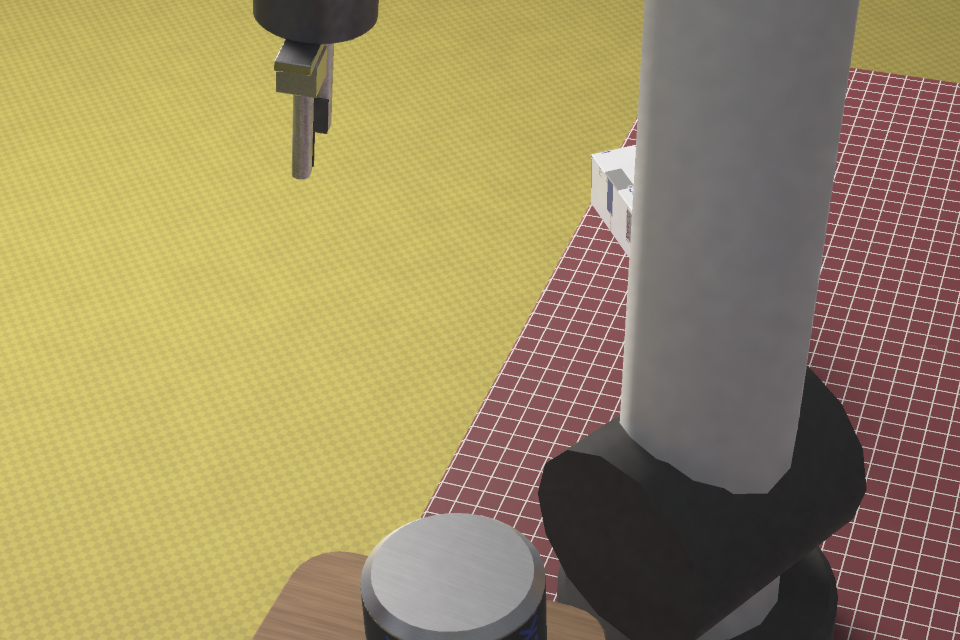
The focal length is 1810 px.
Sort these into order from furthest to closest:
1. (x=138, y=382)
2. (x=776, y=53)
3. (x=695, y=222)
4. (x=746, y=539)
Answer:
(x=138, y=382), (x=746, y=539), (x=695, y=222), (x=776, y=53)

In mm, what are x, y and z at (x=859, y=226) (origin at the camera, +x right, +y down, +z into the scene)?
(246, -61, 1174)

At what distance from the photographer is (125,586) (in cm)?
223.9

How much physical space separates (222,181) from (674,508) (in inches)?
88.43

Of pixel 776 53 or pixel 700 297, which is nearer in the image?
pixel 776 53

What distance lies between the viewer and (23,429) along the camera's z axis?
8.132 ft

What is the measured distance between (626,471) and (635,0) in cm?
268.7

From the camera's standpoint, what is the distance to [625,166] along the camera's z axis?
1.167 meters

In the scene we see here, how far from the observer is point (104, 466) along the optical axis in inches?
95.03

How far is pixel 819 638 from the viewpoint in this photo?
85.5 cm

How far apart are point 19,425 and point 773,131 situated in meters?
1.972

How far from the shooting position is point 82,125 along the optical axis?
309.8 cm

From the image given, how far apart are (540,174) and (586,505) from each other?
2.134 metres

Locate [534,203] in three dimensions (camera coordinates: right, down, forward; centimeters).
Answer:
(8.6, -18.4, 286.6)

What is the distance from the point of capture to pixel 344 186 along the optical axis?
2.923m

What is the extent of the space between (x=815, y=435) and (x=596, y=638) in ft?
0.460

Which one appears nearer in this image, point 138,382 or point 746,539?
point 746,539

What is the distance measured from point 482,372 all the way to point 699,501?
1.760 m

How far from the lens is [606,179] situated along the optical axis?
45.74 inches

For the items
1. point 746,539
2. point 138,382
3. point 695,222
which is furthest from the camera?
point 138,382

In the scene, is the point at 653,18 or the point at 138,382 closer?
the point at 653,18

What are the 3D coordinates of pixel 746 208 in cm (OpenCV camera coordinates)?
(10.2, -4.3, 69.4)

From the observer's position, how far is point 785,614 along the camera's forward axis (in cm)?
86.5
